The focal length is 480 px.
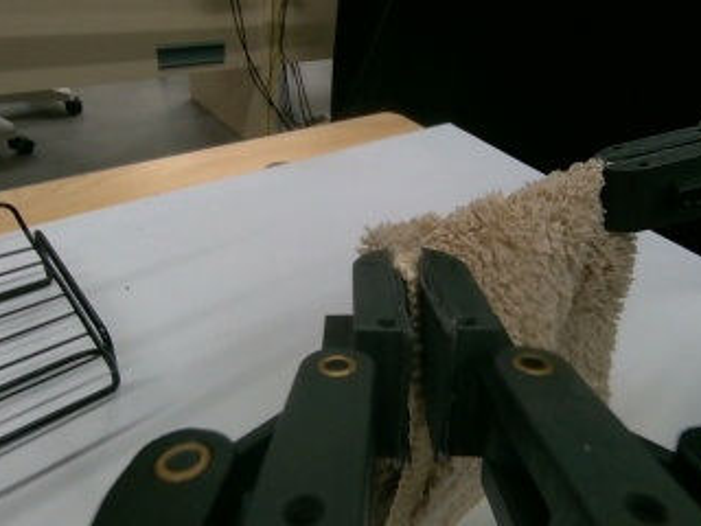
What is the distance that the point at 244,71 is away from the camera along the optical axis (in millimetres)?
1659

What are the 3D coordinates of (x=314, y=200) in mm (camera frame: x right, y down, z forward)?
(-34, -59, 447)

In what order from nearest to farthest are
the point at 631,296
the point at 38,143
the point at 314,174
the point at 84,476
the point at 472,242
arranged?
the point at 472,242 < the point at 84,476 < the point at 631,296 < the point at 314,174 < the point at 38,143

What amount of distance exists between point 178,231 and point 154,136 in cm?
158.2

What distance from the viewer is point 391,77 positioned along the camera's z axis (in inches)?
56.78

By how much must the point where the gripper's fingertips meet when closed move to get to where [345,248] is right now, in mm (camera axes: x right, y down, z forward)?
(-15, -19, 284)

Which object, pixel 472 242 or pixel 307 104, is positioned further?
pixel 307 104

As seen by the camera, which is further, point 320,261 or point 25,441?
point 320,261

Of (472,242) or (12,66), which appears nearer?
(472,242)

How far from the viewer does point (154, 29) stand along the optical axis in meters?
1.31

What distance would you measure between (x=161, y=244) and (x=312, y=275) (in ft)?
0.39

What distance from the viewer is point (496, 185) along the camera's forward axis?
52.2 cm

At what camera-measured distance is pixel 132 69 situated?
52.44 inches

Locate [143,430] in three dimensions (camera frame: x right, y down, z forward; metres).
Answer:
(-0.109, 0.088, 0.251)

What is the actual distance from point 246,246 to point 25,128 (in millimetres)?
1739

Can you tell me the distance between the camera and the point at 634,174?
0.15 meters

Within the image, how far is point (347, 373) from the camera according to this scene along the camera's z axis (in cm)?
6.9

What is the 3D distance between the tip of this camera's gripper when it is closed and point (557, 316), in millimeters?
59

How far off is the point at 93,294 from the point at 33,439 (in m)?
0.10

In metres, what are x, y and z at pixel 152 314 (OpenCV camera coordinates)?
(-0.130, 0.034, 0.313)

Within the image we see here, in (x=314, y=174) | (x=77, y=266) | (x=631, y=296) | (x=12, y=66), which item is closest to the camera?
(x=77, y=266)

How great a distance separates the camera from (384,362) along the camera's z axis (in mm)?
78

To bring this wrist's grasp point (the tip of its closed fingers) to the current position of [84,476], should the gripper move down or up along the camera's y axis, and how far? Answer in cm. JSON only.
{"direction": "down", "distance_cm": 9.5}

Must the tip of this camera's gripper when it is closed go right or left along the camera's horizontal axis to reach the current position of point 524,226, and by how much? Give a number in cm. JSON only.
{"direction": "right", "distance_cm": 4.0}

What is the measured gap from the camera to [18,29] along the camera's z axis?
1124mm

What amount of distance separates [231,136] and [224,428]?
174.5 cm

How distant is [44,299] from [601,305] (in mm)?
320
